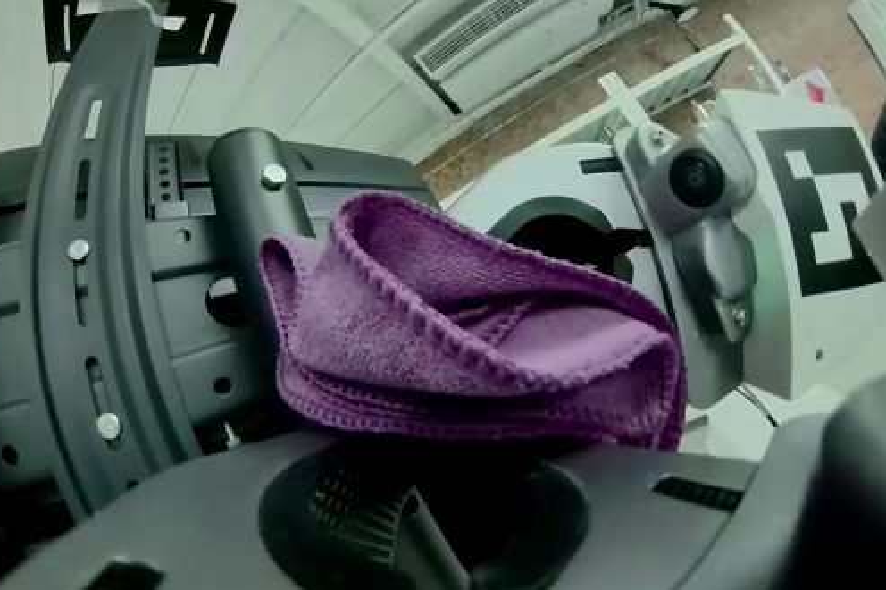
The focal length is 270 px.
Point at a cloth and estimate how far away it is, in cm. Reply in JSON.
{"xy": [415, 328], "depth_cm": 6.0}
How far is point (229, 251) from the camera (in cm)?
13.0
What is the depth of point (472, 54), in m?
1.40
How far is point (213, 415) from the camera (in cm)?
11.3
